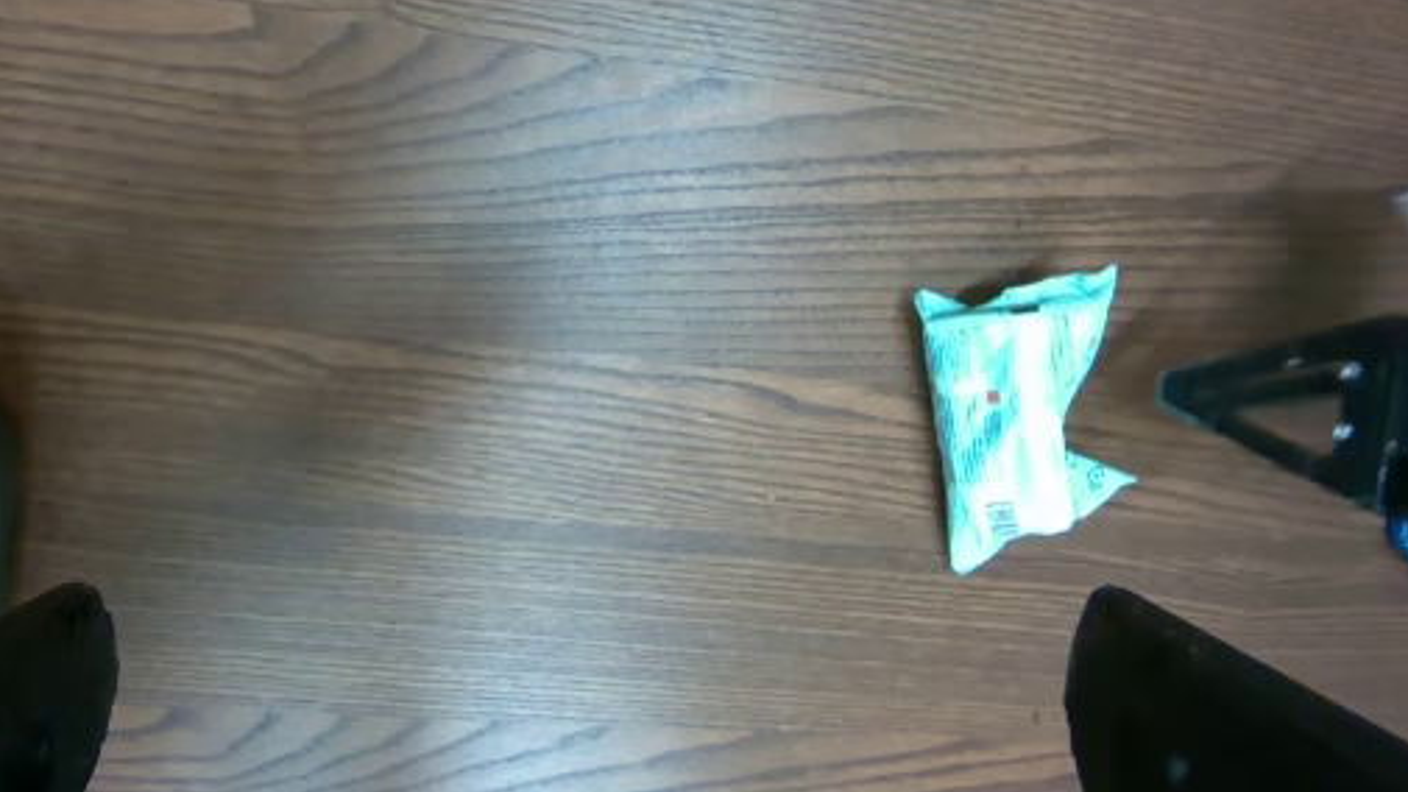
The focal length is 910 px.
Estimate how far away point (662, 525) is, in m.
0.39
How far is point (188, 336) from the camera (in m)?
0.35
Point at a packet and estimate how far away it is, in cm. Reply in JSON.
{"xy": [1021, 414], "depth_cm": 38.5}
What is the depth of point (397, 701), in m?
0.39
